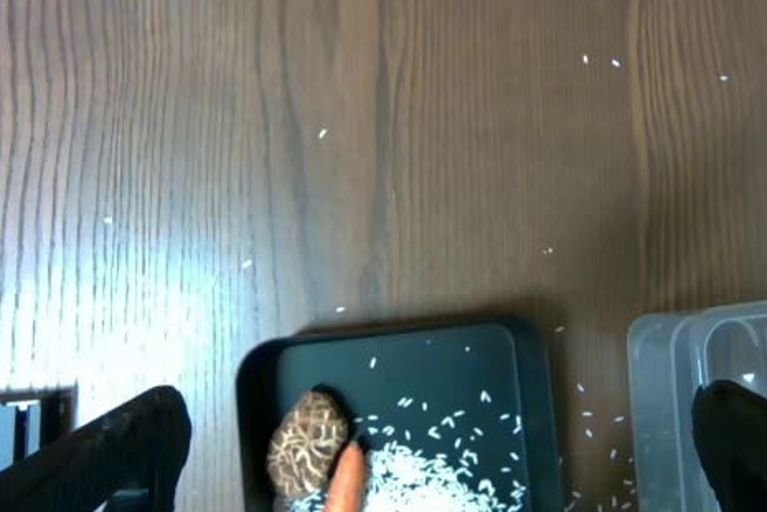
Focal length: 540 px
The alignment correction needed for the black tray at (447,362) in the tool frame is 0.4 centimetres to the right and 17.3 centimetres down.
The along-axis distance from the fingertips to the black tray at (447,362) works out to 21.4 centimetres.
